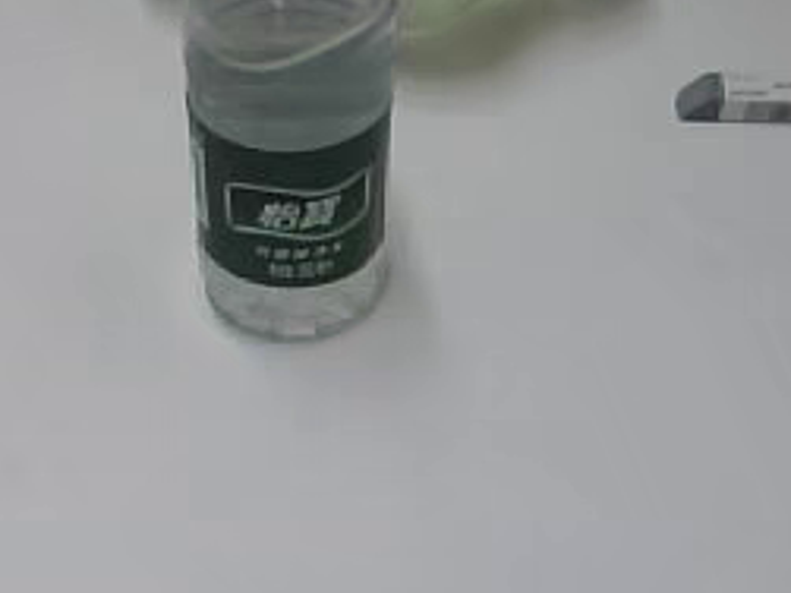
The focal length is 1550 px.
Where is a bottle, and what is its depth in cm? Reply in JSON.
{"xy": [291, 20], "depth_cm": 40.3}
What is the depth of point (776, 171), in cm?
51.6
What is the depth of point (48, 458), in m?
0.456
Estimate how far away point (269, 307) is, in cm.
47.0
